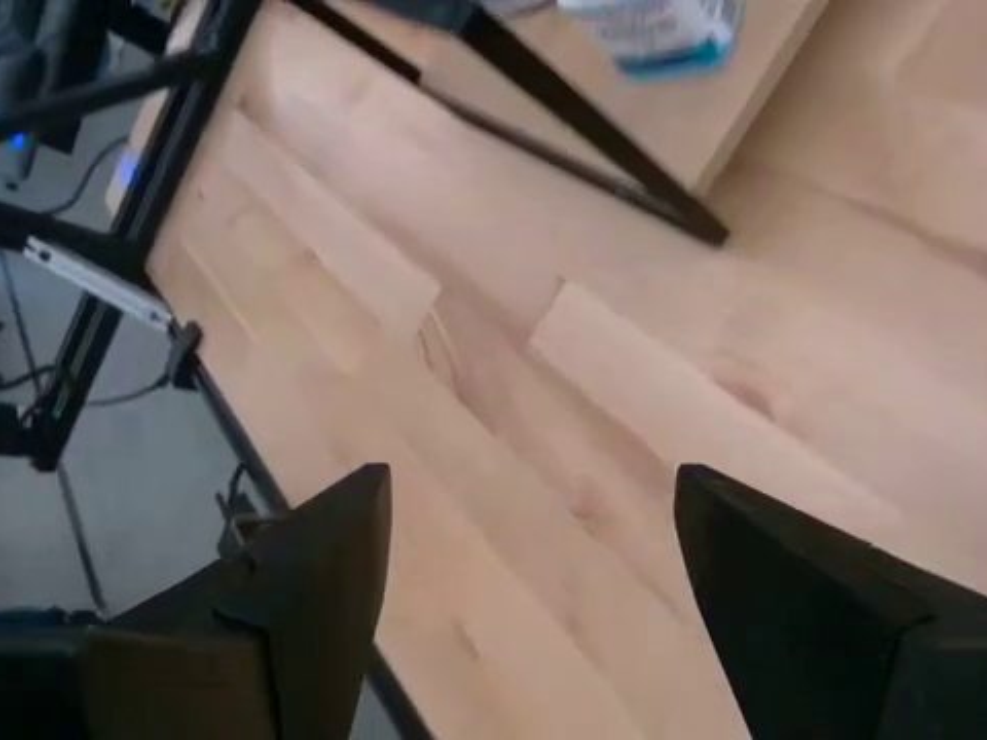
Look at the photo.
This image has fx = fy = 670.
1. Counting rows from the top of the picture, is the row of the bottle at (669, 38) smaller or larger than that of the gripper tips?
smaller
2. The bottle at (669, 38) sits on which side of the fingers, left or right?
right
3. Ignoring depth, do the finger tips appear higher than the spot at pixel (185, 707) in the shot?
yes
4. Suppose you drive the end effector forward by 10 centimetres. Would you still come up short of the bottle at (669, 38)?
yes
